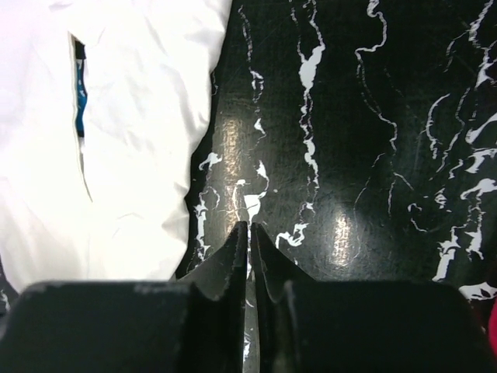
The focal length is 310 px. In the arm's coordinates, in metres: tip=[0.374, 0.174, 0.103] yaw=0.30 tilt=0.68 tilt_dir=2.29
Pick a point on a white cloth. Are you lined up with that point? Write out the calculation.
White cloth: at (111, 221)
Going straight down, the gripper lands at: (287, 185)
Offset right in the picture: about -0.164 m
Offset up in the picture: about -0.044 m
Picture right, in the arm's axes = (cos(yaw), sin(yaw)) = (cos(0.30), sin(0.30)) = (0.955, 0.296)
Picture up, in the arm's axes = (-sin(yaw), cos(yaw)) = (-0.296, 0.955)
Move = offset right * picture right + offset up * picture up = -0.164 * (0.955, 0.296) + (-0.044) * (-0.296, 0.955) = (-0.144, -0.091) m
Goal = tip + move = (0.374, 0.174) + (-0.144, -0.091) = (0.230, 0.083) m
Distance to move = sqrt((-0.144)^2 + (-0.091)^2) = 0.170 m
Lined up (within 0.02 m)? 0.170 >= 0.02, so no
